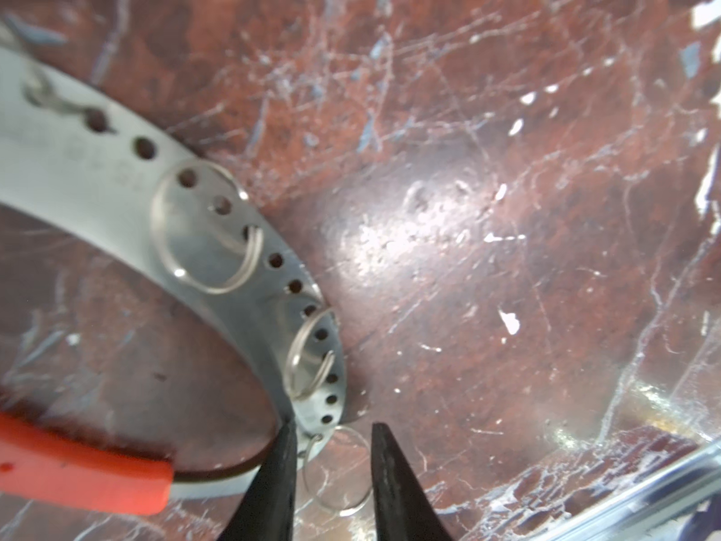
Which has the larger depth value, the surface at [367, 232] or the surface at [367, 378]?
A. the surface at [367, 232] B. the surface at [367, 378]
Answer:
B
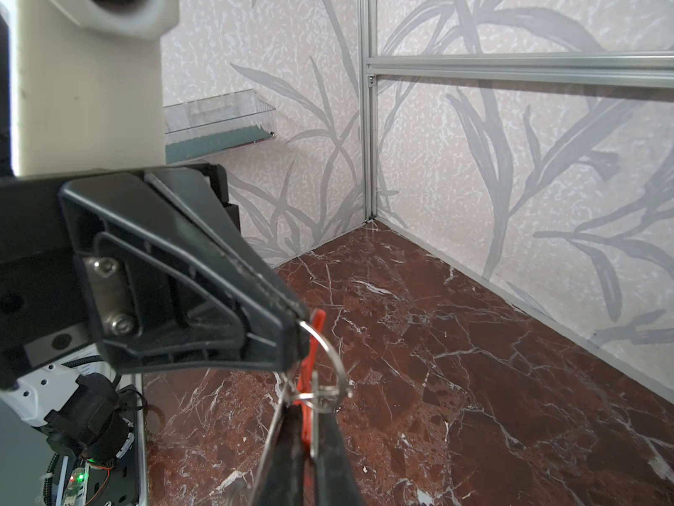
Which has the larger depth value, the surface at [250, 257] or the surface at [622, 338]?
A. the surface at [250, 257] B. the surface at [622, 338]
Answer:
B
